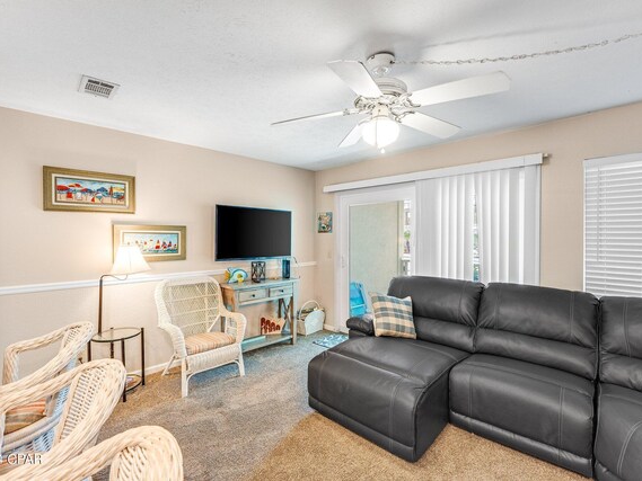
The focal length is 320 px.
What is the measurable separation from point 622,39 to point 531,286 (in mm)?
1726

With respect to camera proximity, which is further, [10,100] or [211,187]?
[211,187]

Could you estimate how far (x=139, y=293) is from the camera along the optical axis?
3184mm

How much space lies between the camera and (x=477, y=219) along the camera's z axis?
10.6 feet

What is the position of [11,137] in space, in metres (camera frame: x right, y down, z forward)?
(-2.44, -0.81, 2.52)

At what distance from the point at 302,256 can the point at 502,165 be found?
282cm

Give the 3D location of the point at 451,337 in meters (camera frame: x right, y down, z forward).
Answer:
(1.13, 0.83, 2.71)

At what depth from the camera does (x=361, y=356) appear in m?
2.43

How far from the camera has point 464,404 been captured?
7.22 feet

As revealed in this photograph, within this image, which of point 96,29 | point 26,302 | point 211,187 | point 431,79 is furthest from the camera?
point 211,187

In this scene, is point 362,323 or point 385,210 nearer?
point 362,323

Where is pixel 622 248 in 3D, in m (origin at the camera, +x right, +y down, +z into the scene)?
(2.44, 0.06, 2.54)

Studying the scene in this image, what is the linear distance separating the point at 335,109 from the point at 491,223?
1.91m

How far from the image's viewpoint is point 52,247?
107 inches

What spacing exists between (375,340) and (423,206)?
1.71 m

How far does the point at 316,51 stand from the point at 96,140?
2.35 meters

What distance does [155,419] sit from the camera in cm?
243

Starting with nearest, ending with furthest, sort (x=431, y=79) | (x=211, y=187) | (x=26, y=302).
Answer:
1. (x=431, y=79)
2. (x=26, y=302)
3. (x=211, y=187)

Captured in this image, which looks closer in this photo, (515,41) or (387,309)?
(515,41)

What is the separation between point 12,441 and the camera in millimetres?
1285

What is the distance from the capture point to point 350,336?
9.99 ft

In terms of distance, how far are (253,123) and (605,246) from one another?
3.18 meters

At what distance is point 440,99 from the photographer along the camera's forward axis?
1.70 meters
